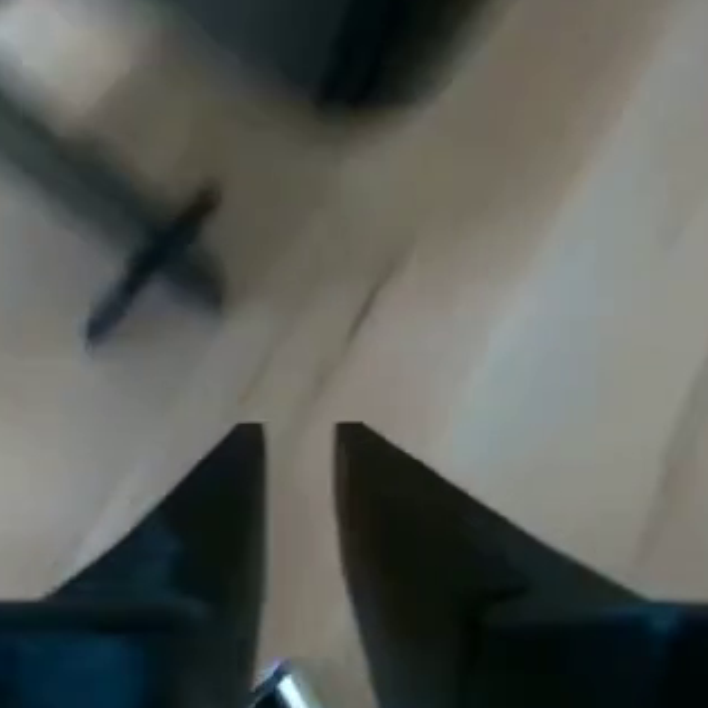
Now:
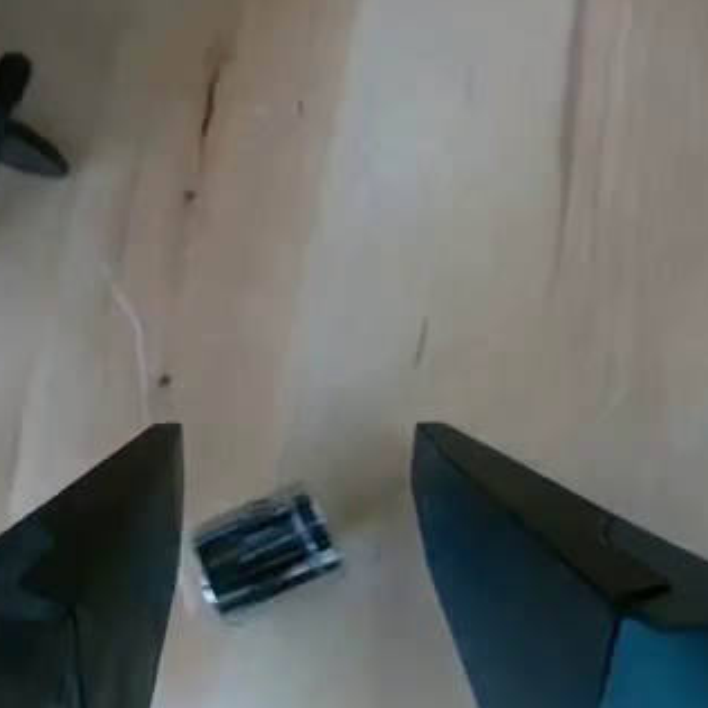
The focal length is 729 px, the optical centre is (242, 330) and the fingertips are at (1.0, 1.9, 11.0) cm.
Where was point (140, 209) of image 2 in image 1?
[272, 374]
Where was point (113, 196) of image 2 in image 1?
[253, 349]
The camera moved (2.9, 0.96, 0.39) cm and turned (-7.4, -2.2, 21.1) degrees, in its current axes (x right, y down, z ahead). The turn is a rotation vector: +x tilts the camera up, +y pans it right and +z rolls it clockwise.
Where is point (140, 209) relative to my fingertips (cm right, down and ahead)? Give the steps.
Same point in image 1: (272, 374)
Lens distortion: small
With the camera's turn undone = (272, 374) rotated by (7.4, 2.2, -21.1) degrees = (296, 263)
Shift in x = 296 - 140 = 156 px
Pixels from centre = 296 - 242 = 54 px
Depth = (focal length * move right - pixels from centre * move ahead) / shift = (729 * 2.9 - 54 * 0.39) / 156 = (2114.1 - 21.06) / 156 = 2093.04 / 156 = 13.4 cm
Right of the camera = (x - centre x) * depth / focal length = (140 - 242) * 13.4 / 729 = -1.9 cm
Down from the camera = (y - centre y) * depth / focal length = (209 - 330) * 13.4 / 729 = -2.2 cm
Offset = (right, down, depth) - fingertips = (-1.9, -2.2, 13.4) - (1.0, 1.9, 11.0) = (-2.9, -4.1, 2.4) cm
Is that point where the fingertips would close? no
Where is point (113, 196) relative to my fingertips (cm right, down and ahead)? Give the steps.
Same point in image 1: (253, 349)
Lens distortion: small
With the camera's turn undone = (253, 349) rotated by (7.4, 2.2, -21.1) degrees = (269, 246)
Shift in x = 269 - 113 = 156 px
Pixels from centre = 269 - 242 = 27 px
Depth = (focal length * move right - pixels from centre * move ahead) / shift = (729 * 2.9 - 27 * 0.39) / 156 = (2114.1 - 10.53) / 156 = 2103.57 / 156 = 13.5 cm
Right of the camera = (x - centre x) * depth / focal length = (113 - 242) * 13.5 / 729 = -2.4 cm
Down from the camera = (y - centre y) * depth / focal length = (196 - 330) * 13.5 / 729 = -2.5 cm
Offset = (right, down, depth) - fingertips = (-2.4, -2.5, 13.5) - (1.0, 1.9, 11.0) = (-3.4, -4.4, 2.5) cm
Is that point where the fingertips would close? no
